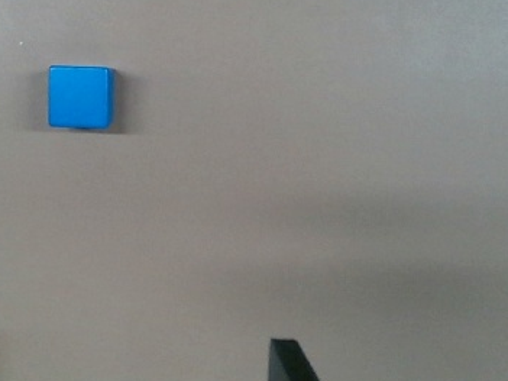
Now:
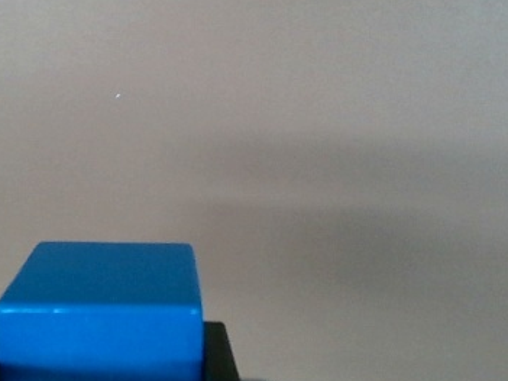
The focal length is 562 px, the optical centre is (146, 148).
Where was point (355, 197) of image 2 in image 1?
[217, 121]
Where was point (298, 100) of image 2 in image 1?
[165, 43]
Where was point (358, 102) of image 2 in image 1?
[212, 42]
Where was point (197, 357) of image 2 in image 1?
on the gripper
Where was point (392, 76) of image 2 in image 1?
[238, 20]
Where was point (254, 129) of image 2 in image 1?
[130, 68]
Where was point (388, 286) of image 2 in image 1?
[251, 196]
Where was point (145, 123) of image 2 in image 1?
[43, 67]
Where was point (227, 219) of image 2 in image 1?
[114, 144]
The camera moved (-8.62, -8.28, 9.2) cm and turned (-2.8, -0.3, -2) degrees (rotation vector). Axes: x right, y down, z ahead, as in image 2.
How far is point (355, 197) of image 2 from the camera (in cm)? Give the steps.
Match in image 1: (217, 121)
Lens distortion: small
Corrected for the turn = (217, 121) rotated by (2.8, 0.3, 2) degrees = (222, 96)
Parallax in x = 222 - 355 = -133 px
Pixels from centre = 222 - 146 = 76 px
Depth = (focal length * move right - pixels from centre * move ahead) / parallax = (562 * (-8.62) - 76 * 9.2) / (-133) = (-4844.44 - 699.2) / (-133) = -5543.64 / (-133) = 41.7 cm
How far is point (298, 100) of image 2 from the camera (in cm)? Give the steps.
Match in image 1: (165, 43)
Lens distortion: small
Corrected for the turn = (165, 43) rotated by (2.8, 0.3, 2) degrees = (172, 15)
Parallax in x = 172 - 298 = -126 px
Pixels from centre = 172 - 146 = 26 px
Depth = (focal length * move right - pixels from centre * move ahead) / parallax = (562 * (-8.62) - 26 * 9.2) / (-126) = (-4844.44 - 239.2) / (-126) = -5083.64 / (-126) = 40.3 cm
